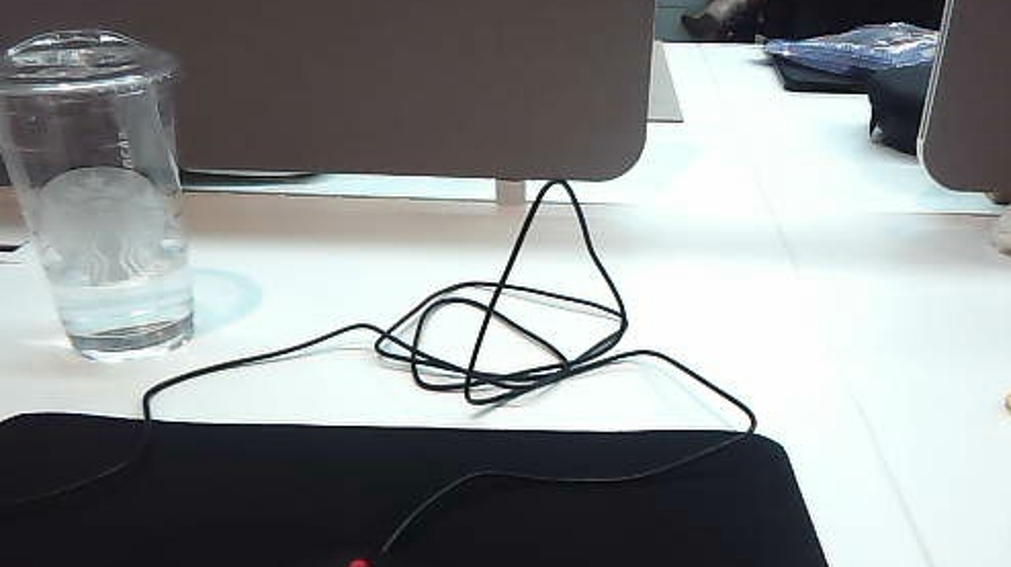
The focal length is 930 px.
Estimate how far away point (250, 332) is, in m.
0.526
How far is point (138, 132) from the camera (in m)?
0.443
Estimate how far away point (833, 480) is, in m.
0.406
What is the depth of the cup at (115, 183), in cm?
45.7
